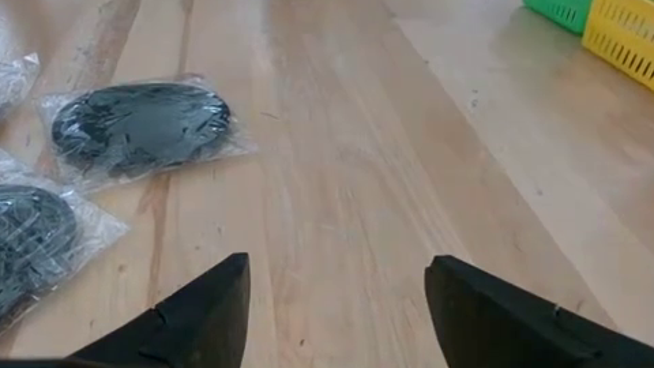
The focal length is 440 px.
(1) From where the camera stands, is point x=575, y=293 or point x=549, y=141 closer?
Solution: point x=575, y=293
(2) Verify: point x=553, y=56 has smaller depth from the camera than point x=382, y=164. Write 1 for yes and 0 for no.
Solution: 0
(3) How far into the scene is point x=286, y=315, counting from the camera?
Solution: about 17.5 cm
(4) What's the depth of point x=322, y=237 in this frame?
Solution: about 20.9 cm
